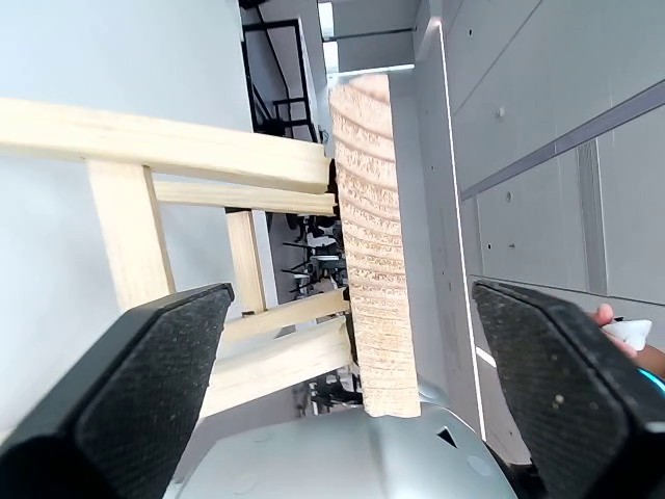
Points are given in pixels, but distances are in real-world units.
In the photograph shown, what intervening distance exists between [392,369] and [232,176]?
3.93 inches

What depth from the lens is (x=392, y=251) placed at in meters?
0.120

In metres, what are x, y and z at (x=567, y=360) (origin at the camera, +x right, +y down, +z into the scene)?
(0.043, 0.017, 0.060)

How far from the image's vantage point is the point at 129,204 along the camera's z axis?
0.124m

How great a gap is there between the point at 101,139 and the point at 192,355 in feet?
0.301

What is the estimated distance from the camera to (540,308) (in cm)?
7.0

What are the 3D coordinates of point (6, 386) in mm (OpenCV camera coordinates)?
(-203, 70, 186)

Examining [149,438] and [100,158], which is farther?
[100,158]

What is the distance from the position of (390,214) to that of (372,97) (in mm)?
41

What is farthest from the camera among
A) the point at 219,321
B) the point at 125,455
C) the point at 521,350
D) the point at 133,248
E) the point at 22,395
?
the point at 22,395

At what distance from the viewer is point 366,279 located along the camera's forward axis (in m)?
0.120

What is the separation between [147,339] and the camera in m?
0.062

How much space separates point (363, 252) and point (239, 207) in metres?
0.201

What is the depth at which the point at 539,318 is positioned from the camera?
0.068 m

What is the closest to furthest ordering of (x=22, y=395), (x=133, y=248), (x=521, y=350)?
1. (x=521, y=350)
2. (x=133, y=248)
3. (x=22, y=395)

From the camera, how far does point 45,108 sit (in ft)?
0.360

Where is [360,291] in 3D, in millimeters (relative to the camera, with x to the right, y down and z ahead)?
(7, 8, 121)

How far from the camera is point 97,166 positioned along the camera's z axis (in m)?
0.120

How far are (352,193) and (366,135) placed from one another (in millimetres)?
20

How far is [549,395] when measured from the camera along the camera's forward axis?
6.6 centimetres

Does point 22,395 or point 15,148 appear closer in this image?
point 15,148

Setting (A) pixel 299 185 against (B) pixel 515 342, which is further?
(A) pixel 299 185

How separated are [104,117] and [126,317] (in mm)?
90
